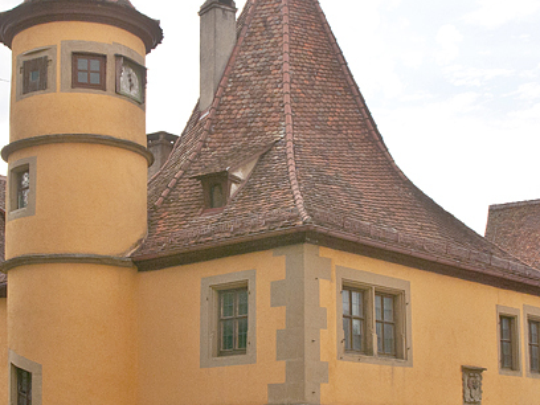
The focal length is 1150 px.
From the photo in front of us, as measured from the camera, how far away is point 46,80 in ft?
69.6

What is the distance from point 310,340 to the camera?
18249 millimetres

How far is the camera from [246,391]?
18847mm

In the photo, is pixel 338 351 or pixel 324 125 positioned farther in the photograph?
pixel 324 125

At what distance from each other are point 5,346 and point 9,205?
10.5 feet

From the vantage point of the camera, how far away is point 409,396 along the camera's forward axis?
20228 mm

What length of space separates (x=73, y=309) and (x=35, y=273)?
3.32 feet

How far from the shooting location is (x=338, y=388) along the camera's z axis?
18.6m

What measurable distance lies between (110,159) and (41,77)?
6.72 feet

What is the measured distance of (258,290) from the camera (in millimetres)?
18958

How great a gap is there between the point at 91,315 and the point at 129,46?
5.19 metres

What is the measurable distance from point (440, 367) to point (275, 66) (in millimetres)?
6756

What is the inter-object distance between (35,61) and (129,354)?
18.8 ft

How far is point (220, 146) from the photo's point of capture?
22.2 meters

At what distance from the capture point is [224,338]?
19564 mm

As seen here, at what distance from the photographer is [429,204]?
23.1m

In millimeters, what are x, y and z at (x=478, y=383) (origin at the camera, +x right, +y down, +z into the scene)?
(3974, 3446, 22071)

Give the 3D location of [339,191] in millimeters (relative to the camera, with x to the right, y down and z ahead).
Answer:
(1235, -201, 20593)

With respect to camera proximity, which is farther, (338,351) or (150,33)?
(150,33)

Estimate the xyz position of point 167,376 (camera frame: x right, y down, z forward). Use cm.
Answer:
(-180, 305, 2016)
